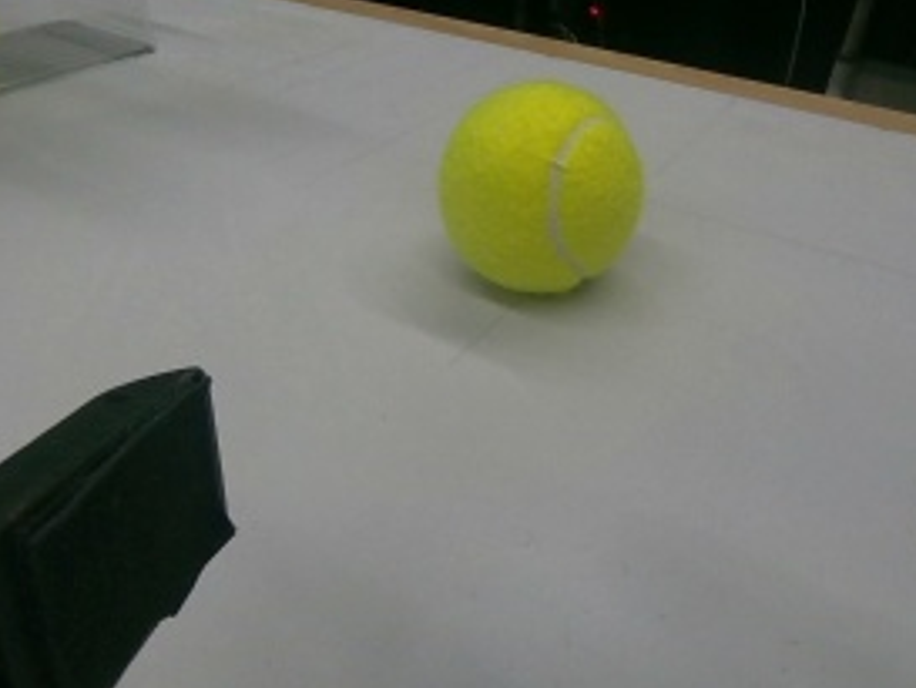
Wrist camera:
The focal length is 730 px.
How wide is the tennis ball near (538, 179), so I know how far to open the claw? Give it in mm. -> 61
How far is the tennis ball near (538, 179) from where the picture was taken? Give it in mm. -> 207
